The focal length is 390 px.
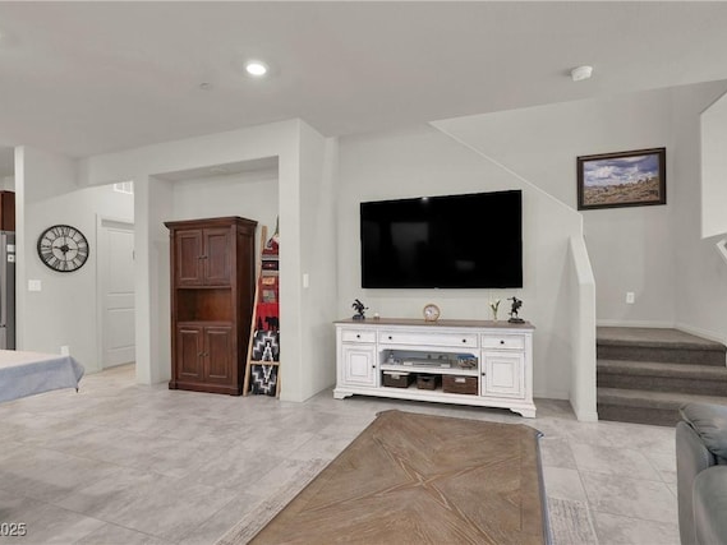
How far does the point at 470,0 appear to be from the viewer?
2.13 m

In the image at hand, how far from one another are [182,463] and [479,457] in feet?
6.31

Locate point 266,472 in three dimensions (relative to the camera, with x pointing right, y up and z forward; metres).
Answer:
(-0.59, -1.22, 2.36)

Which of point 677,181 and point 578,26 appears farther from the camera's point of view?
point 677,181

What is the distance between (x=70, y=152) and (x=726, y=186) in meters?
7.06

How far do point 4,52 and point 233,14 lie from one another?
168cm

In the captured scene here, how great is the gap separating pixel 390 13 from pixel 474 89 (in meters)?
1.23

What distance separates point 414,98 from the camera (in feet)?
11.1

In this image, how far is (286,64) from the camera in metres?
2.79

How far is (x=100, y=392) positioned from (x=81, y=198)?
255 cm

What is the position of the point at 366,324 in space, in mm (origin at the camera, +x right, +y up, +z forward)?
(24, -515, 3824)

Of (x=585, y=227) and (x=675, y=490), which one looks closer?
(x=675, y=490)

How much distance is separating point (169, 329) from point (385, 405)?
110 inches

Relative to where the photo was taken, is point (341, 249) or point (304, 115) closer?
point (304, 115)

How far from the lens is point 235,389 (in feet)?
13.3

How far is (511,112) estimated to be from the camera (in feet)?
15.7

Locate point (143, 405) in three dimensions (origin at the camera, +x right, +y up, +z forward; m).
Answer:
(-2.10, -1.27, 3.70)

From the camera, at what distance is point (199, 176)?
463cm

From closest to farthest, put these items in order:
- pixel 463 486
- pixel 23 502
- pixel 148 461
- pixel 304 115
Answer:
pixel 463 486
pixel 23 502
pixel 148 461
pixel 304 115

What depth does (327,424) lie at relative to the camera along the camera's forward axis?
10.5 ft

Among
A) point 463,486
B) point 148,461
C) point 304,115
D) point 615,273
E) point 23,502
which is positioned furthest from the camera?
point 615,273

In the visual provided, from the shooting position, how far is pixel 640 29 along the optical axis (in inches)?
94.7

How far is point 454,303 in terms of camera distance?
13.4 ft
